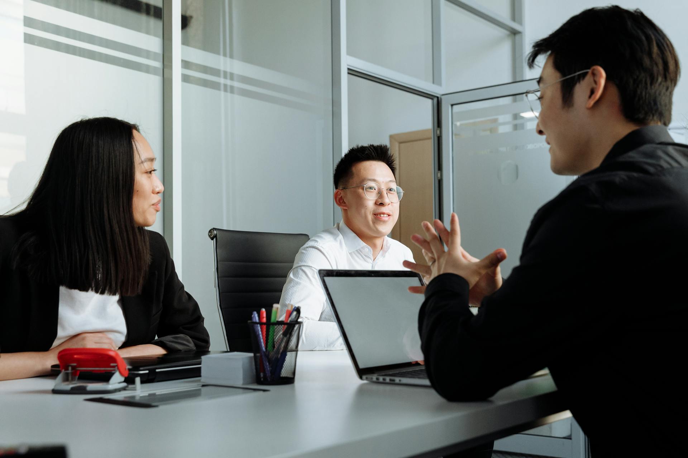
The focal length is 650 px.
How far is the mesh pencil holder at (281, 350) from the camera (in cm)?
110.8
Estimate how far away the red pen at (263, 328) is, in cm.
112.1
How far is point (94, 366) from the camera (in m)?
1.084
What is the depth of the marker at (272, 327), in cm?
111.8
